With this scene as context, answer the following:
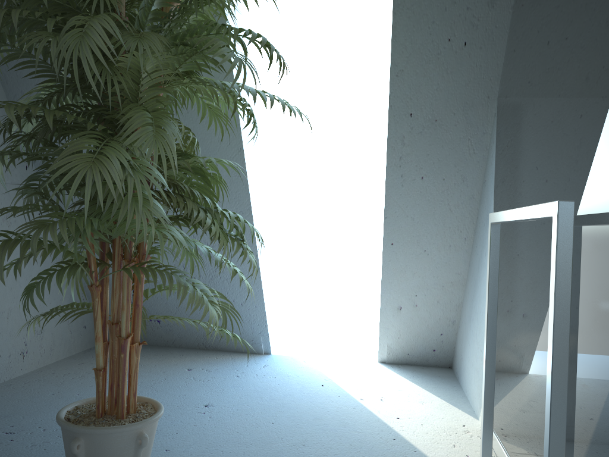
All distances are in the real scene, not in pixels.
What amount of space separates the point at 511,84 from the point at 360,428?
1.45 meters

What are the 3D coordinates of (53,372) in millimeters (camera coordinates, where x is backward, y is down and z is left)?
(-2744, 747, 1304)

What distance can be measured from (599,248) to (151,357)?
104 inches

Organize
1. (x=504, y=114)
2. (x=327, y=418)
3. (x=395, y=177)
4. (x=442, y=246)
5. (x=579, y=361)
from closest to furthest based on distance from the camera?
(x=579, y=361), (x=504, y=114), (x=327, y=418), (x=395, y=177), (x=442, y=246)

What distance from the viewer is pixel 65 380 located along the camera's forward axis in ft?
8.56

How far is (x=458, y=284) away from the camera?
9.10 feet

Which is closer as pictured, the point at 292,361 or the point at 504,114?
the point at 504,114

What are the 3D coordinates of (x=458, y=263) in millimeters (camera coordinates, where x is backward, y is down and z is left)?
(-2693, 181, -788)

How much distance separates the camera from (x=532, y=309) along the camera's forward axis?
1.55 meters

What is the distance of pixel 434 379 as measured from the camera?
9.51ft

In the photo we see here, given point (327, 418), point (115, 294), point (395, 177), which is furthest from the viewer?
point (395, 177)

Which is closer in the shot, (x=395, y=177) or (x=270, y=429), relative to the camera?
(x=270, y=429)

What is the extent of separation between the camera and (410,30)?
2055 millimetres

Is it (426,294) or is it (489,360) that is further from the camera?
(426,294)

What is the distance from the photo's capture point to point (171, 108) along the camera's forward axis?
183 cm

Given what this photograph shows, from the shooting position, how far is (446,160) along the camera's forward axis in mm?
2364

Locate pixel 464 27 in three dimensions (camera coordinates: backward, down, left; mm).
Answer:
(-2022, -769, -612)

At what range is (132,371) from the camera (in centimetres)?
149

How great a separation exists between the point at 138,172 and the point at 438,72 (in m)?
1.45

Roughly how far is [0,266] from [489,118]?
1875 millimetres

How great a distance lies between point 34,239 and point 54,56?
0.39m

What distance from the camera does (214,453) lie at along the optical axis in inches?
72.2

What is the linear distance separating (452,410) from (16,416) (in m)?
1.85
